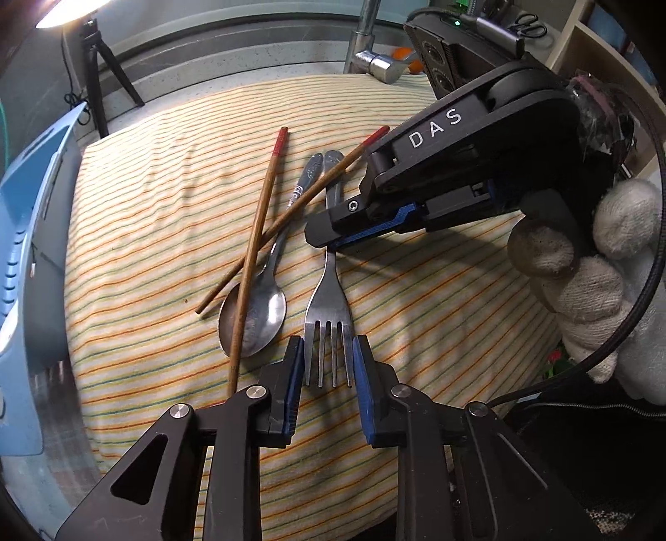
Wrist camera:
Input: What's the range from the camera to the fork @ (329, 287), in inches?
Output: Approx. 5.6 inches
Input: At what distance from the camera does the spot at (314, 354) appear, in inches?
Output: Approx. 5.0 inches
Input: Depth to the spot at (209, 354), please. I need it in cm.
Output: Approx. 12.0 centimeters
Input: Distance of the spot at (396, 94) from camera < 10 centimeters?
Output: No
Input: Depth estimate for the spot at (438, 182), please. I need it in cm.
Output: Approx. 8.5 centimeters
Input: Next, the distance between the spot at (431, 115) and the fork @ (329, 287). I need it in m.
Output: Approx. 0.101 meters
